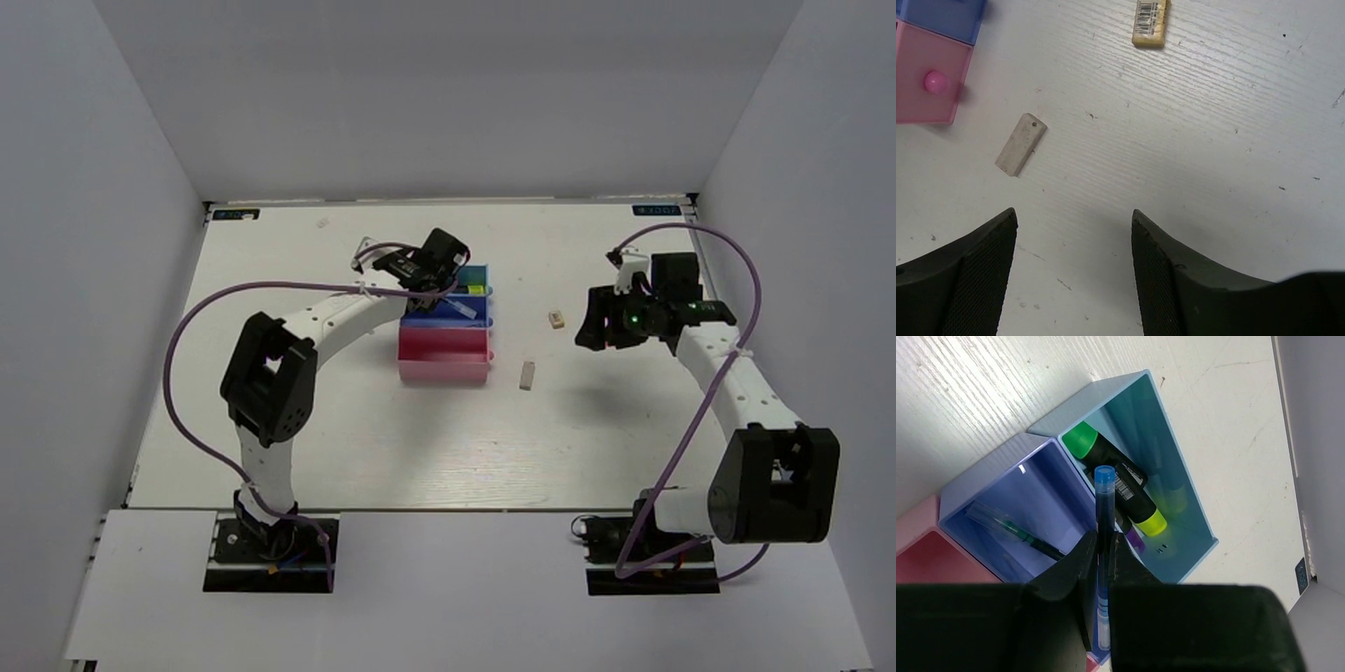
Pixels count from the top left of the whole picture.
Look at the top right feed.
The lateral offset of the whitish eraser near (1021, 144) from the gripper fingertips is 0.050 m to the left.
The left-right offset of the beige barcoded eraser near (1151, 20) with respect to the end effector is 0.051 m to the right.
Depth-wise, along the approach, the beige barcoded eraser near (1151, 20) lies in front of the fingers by 0.145 m.
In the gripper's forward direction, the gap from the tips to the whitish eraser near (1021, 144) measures 0.112 m.
